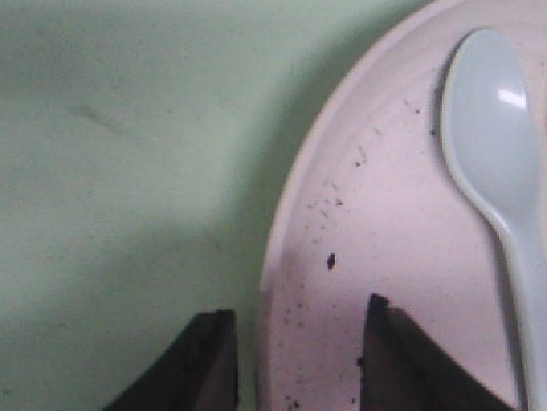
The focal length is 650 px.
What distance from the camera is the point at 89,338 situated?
0.14m

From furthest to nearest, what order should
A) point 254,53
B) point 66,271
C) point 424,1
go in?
point 424,1
point 254,53
point 66,271

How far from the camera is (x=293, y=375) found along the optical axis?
149 mm

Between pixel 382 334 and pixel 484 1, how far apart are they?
0.341 ft

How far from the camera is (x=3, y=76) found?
14.6cm

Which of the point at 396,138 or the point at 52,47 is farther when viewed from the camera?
the point at 396,138

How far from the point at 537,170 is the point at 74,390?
134mm

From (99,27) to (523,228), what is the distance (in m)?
0.12

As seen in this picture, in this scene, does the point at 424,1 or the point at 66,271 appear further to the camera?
the point at 424,1

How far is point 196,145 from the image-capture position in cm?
15.8

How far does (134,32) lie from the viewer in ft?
0.52

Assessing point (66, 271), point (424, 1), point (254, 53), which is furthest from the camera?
point (424, 1)

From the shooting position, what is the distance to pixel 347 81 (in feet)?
0.48

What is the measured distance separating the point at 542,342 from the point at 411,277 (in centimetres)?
4.0

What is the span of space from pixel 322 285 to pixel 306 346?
1.5cm

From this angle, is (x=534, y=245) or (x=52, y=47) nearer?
(x=52, y=47)

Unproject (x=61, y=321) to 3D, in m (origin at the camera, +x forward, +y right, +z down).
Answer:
(0.142, -0.045, 0.025)

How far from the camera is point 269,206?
162 mm

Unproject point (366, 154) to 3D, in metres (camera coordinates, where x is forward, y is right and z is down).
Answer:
(0.168, 0.024, -0.013)

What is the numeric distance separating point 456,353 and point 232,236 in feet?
0.23

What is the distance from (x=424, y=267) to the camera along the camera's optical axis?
0.17 metres

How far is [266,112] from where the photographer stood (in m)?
0.17

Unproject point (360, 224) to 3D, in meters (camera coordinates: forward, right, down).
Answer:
(0.168, 0.023, 0.005)
